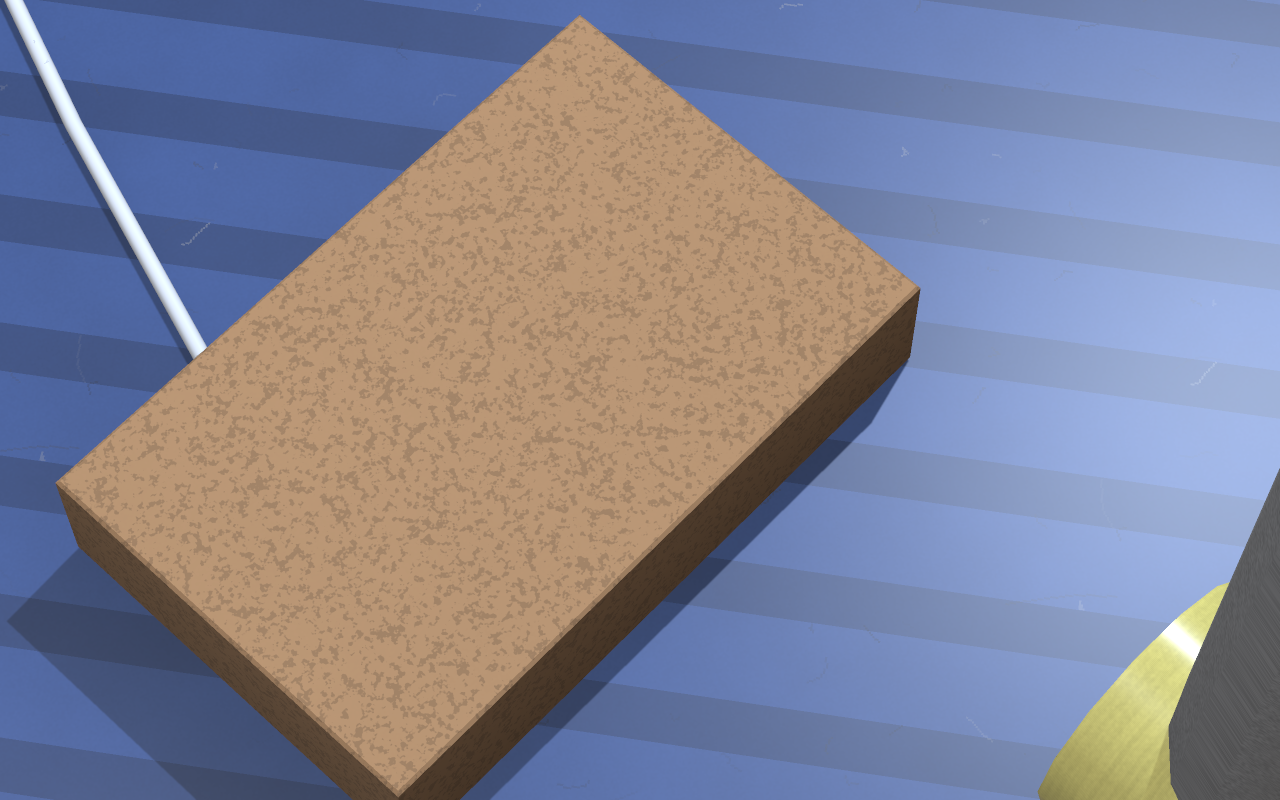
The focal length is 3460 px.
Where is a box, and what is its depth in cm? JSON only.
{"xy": [491, 422], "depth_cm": 73.7}
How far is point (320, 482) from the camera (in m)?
0.731
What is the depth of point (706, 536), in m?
0.750
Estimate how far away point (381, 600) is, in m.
0.719
